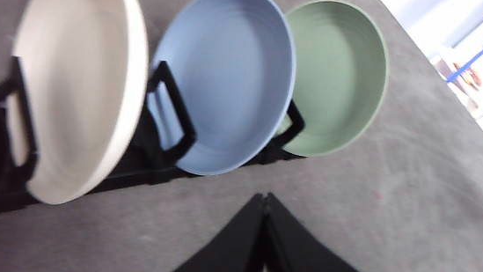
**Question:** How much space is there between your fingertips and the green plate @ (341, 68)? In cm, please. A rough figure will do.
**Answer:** Around 41 cm, I'd say.

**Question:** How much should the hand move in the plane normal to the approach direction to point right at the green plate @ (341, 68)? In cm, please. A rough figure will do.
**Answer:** Move the gripper 10 cm right and 4 cm down.

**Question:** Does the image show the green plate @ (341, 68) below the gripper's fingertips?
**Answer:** No.

